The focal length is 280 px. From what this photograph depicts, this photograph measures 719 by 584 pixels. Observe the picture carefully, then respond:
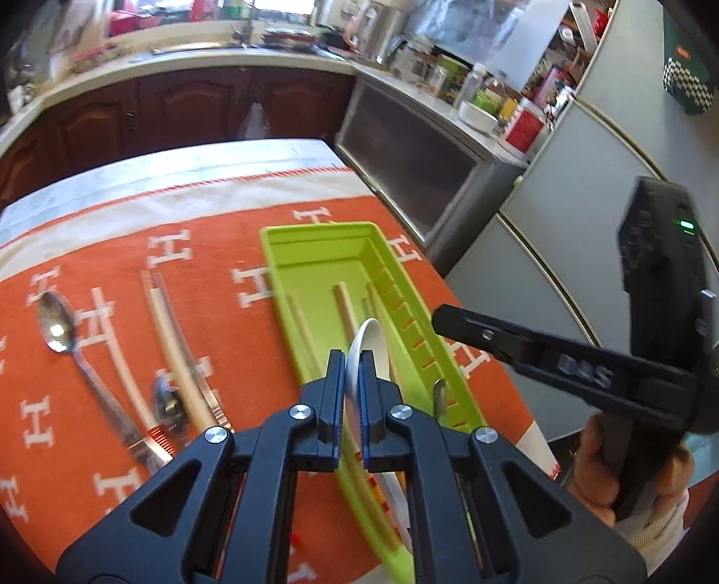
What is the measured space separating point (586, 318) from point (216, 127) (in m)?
1.143

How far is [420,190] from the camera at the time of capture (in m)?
0.723

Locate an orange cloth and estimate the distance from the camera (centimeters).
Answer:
[216,234], 27.2 centimeters

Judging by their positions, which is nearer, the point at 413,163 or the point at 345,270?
the point at 345,270

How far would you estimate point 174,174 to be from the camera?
313 millimetres

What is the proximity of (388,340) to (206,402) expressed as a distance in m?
0.169

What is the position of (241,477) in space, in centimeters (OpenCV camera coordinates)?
(-3.3, 5.9, 6.3)

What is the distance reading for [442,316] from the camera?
0.153 meters

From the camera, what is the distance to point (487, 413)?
0.772 ft

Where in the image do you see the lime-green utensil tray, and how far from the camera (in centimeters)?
(315, 252), 27.7 centimeters

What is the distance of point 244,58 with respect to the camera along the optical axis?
0.579m

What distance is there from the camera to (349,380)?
109 millimetres

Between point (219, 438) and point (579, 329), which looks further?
point (579, 329)

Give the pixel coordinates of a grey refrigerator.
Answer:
[584, 189]

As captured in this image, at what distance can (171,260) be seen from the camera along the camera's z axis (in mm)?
234

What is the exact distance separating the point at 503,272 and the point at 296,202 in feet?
1.605

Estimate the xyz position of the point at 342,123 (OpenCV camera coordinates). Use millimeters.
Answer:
(-38, -614, 947)

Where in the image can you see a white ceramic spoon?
[371,342]

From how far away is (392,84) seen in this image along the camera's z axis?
67.0cm

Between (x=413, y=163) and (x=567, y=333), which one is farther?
(x=413, y=163)

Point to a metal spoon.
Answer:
(56, 324)

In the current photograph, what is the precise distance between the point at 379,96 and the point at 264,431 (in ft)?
3.082
